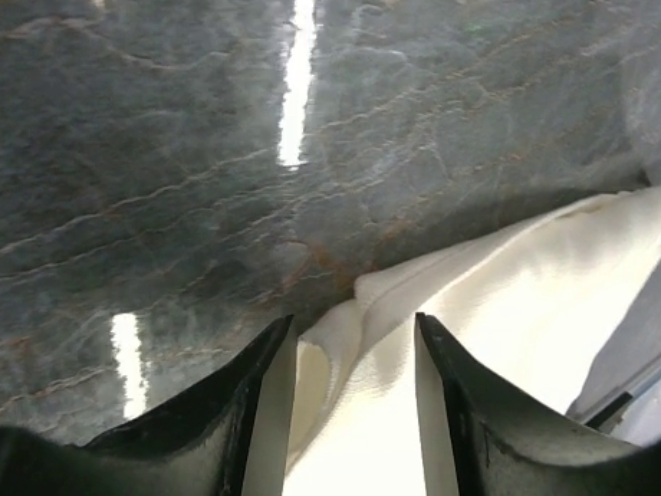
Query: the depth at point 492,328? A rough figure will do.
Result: 20 centimeters from the camera.
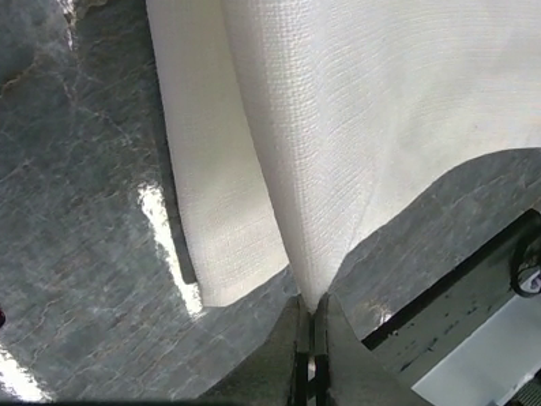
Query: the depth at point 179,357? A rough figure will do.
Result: 22 centimeters from the camera.
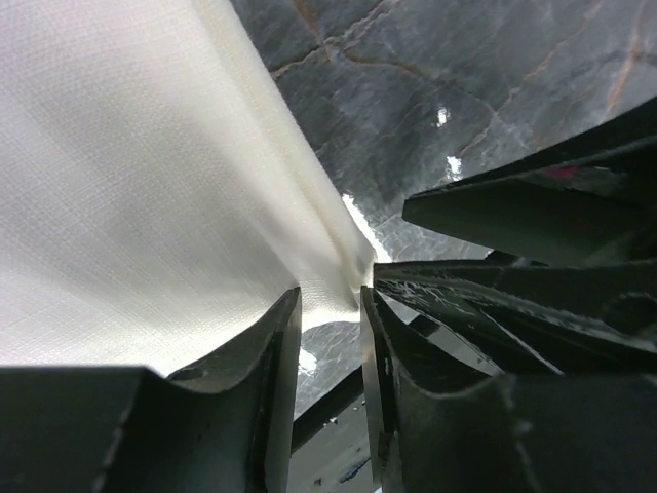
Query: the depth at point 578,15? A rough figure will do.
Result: 16 centimeters from the camera.
